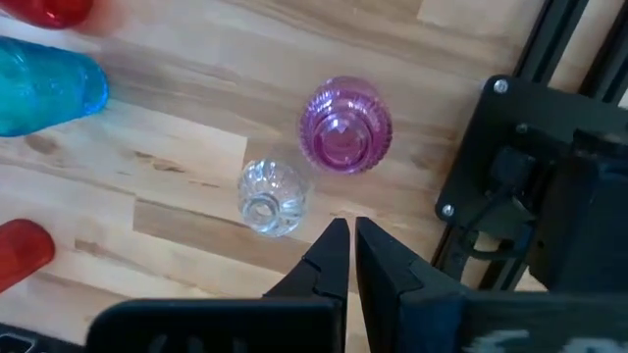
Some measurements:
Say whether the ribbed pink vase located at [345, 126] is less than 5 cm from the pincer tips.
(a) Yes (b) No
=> (b)
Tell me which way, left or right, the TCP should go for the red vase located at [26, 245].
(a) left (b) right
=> (a)
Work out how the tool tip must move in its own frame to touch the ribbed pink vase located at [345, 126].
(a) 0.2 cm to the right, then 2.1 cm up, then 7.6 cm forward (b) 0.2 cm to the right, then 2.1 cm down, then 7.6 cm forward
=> (a)
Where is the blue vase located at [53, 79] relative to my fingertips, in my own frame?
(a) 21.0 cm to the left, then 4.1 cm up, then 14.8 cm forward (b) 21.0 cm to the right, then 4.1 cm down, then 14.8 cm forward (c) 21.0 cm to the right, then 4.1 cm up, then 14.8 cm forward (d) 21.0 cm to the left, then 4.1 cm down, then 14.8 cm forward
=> (a)
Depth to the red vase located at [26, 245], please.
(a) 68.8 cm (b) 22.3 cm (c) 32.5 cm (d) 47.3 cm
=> (c)
